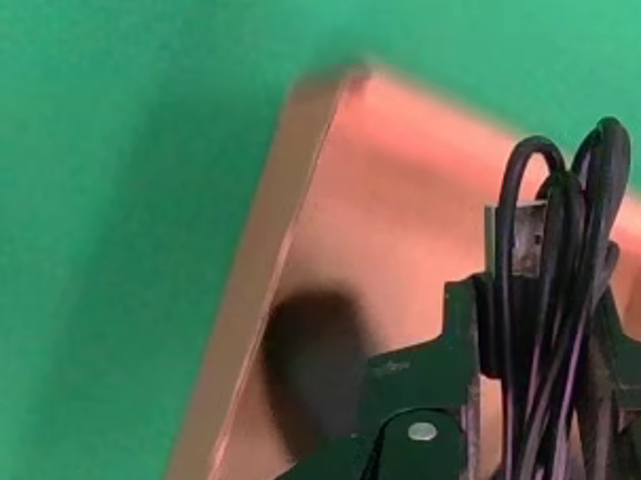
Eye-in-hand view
Need depth of the spot at (206, 265) from the camera. In centimeters, please. Round it.

30 cm

Please tell me the depth of the spot at (20, 144) as seen from the camera. In centimeters, please. Round it.

28 cm

camera to the spot at (309, 104) distance pls
In centimeters, please. Round it.

29 cm

I need to know: is the spot at (309, 79) over 70 cm from the camera?

no

